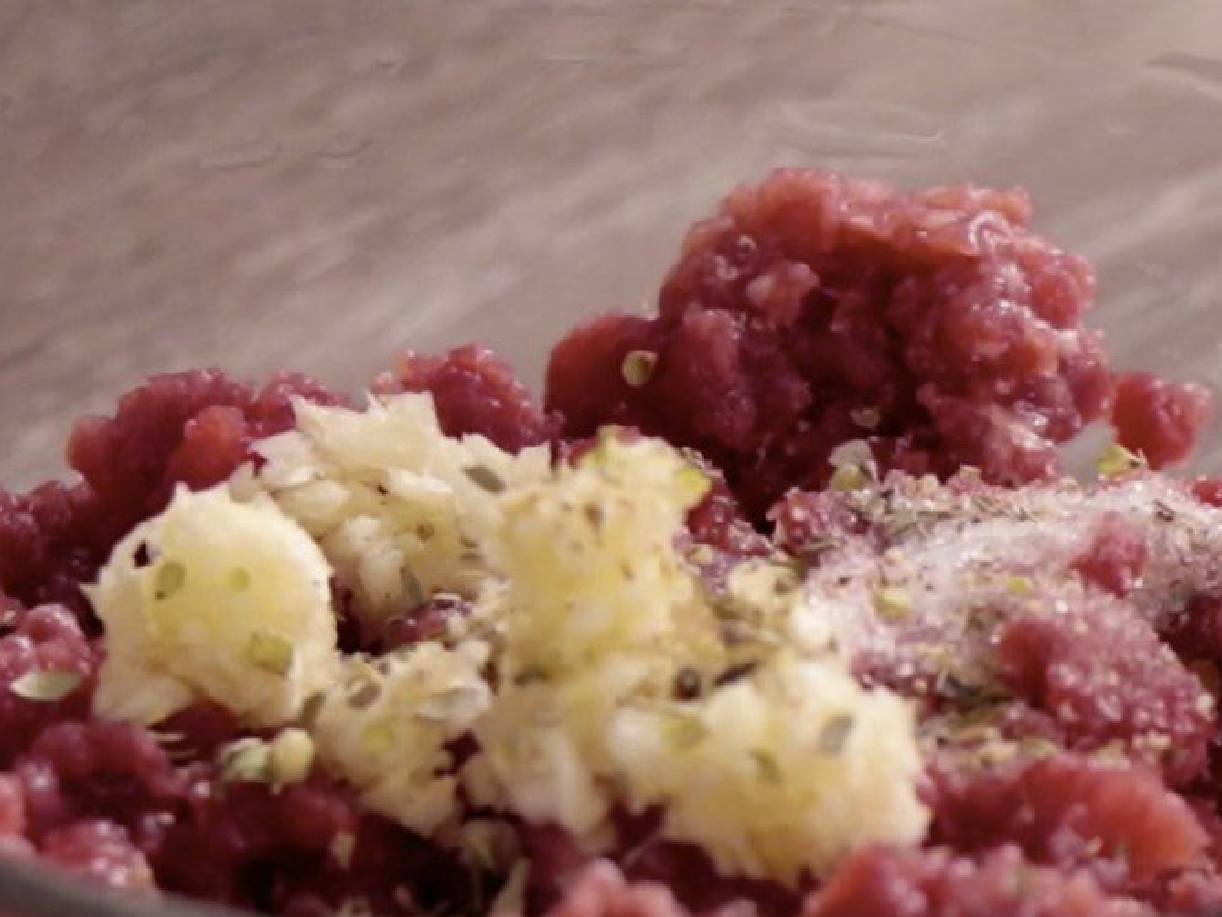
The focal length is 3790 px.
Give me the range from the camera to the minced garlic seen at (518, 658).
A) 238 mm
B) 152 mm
A
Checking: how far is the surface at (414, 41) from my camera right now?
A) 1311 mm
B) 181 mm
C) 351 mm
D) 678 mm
C
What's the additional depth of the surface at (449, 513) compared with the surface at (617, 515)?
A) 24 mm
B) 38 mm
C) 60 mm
B
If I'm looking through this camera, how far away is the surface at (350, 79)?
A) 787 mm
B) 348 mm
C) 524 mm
B
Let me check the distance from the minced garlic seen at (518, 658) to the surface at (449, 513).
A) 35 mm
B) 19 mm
A
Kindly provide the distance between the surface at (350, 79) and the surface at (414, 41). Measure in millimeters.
7 mm
